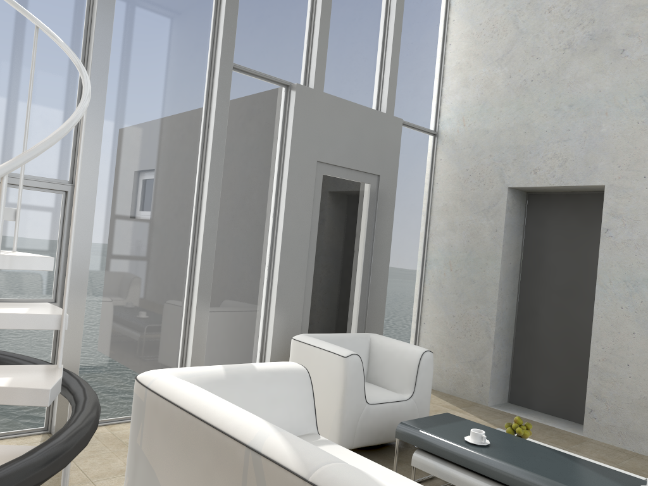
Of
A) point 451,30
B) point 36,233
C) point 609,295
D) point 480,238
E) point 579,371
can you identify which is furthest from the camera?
point 451,30

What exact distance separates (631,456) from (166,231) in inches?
153

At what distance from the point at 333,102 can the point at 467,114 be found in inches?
64.1

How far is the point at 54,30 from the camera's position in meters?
3.54

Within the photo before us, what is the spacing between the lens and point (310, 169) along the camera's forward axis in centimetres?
481

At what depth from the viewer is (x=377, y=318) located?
5.47 meters

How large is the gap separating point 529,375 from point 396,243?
5.94ft

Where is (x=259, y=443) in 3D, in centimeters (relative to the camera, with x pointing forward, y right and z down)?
(184, -21, 65)

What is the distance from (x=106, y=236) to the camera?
3.82 meters

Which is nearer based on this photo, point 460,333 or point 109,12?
point 109,12

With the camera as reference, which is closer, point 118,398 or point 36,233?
point 36,233

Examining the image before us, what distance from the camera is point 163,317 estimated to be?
4.12 meters

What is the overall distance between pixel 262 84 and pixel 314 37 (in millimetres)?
685

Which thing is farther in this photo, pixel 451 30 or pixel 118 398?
pixel 451 30

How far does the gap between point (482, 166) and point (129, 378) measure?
3794 mm

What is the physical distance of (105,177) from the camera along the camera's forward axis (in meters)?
3.79

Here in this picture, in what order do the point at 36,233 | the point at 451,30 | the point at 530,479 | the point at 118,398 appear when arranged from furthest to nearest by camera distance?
the point at 451,30 → the point at 118,398 → the point at 36,233 → the point at 530,479

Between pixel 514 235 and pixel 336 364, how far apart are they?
2.73 metres

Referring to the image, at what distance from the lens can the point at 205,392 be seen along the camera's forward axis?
231cm

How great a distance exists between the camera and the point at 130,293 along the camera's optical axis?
395 cm

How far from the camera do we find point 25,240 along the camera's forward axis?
3.49 metres

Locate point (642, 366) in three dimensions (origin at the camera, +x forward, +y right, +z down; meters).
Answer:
(4.37, 2.48, 0.96)

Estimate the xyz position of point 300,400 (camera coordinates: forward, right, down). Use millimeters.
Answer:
(2950, -125, 827)
